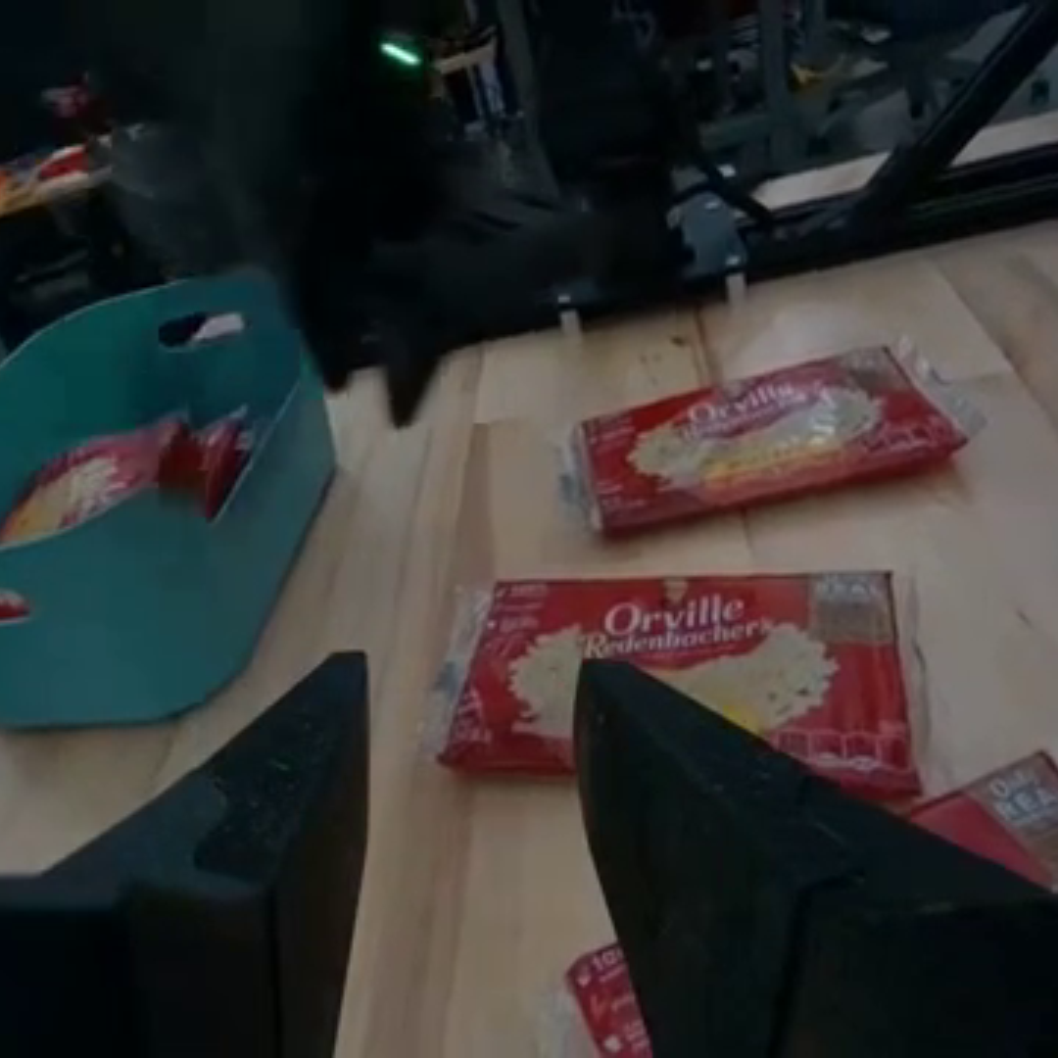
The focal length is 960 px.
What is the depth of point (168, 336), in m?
0.616
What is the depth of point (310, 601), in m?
0.476
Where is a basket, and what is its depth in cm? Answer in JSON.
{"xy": [148, 586], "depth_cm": 39.2}
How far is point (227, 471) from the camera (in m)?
0.498
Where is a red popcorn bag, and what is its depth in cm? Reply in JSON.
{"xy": [841, 421], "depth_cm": 44.1}
